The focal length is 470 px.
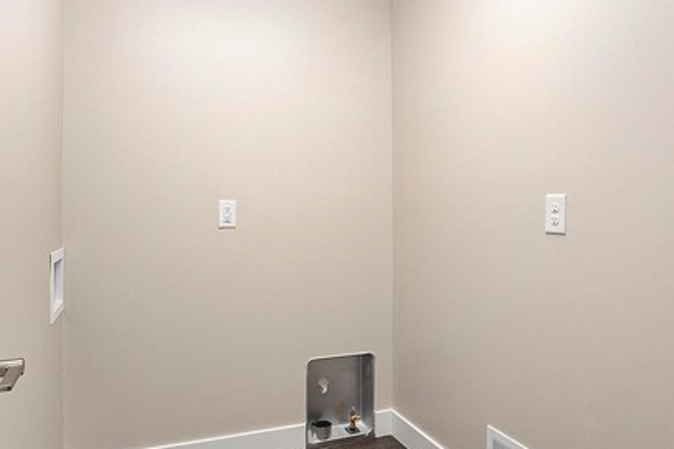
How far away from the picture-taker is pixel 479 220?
188 cm

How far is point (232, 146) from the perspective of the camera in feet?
7.18

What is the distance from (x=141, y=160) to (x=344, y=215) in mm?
989

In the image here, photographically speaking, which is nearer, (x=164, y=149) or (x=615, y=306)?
(x=615, y=306)

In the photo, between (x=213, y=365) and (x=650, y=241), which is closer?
(x=650, y=241)

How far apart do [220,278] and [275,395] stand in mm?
636

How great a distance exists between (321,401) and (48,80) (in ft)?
6.12

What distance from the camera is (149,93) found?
2.05 meters

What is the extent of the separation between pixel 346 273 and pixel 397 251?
0.30 meters

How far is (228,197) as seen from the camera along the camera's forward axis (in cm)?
219

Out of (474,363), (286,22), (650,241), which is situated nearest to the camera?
(650,241)

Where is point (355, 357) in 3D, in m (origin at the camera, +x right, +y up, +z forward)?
(0.10, -0.71, 2.49)

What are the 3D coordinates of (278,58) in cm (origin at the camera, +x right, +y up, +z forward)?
(-28, 80, 226)

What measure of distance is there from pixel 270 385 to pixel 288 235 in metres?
0.73

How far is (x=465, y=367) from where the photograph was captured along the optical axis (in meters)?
1.97

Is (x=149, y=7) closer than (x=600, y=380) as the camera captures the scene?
No

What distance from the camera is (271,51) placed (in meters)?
2.25

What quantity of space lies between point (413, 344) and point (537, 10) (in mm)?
1535

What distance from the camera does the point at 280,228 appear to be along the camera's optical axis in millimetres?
2277

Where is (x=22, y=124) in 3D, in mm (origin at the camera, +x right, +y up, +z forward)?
(-839, 266, 1249)

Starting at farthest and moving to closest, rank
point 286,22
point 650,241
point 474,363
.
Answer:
1. point 286,22
2. point 474,363
3. point 650,241

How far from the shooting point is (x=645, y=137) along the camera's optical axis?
4.19 feet

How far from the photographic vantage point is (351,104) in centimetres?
242
